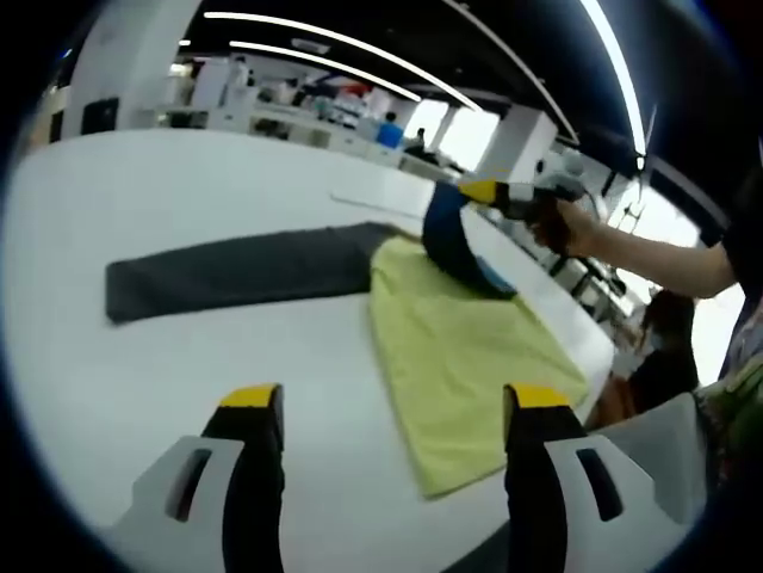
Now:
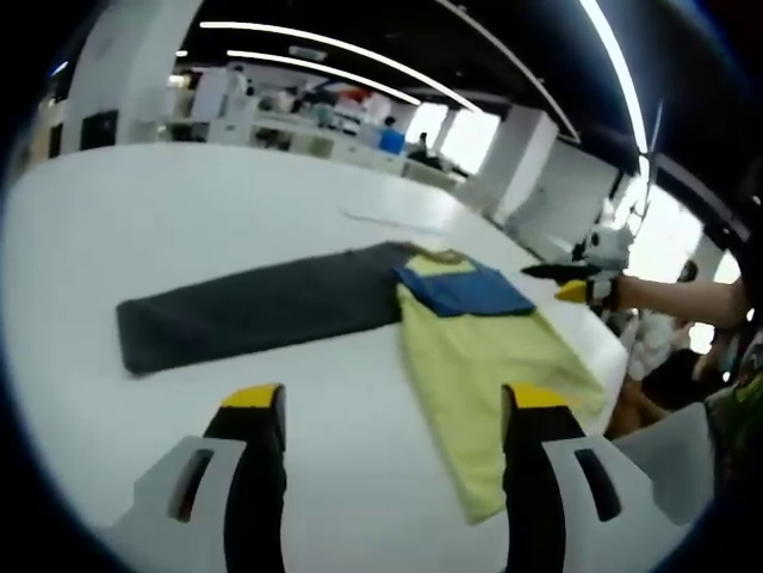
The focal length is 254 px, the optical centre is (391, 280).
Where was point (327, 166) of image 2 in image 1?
[320, 154]
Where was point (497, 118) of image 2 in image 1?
[497, 117]
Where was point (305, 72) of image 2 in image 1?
[307, 65]
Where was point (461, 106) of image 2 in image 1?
[462, 104]
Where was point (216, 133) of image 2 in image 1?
[215, 121]
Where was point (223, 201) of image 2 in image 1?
[214, 181]
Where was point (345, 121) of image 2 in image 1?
[344, 114]
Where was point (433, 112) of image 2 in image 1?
[433, 109]
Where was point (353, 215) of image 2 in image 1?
[338, 198]
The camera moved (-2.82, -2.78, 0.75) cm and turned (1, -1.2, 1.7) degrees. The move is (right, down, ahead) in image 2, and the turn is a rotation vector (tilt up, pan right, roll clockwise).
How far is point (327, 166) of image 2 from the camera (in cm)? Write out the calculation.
Match in image 1: (320, 154)
Lens distortion: too large to triangulate
Estimated depth ≈ 83.2 cm
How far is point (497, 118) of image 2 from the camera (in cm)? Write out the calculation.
Match in image 1: (497, 117)
Lens distortion: too large to triangulate
Estimated depth ≈ 434.4 cm
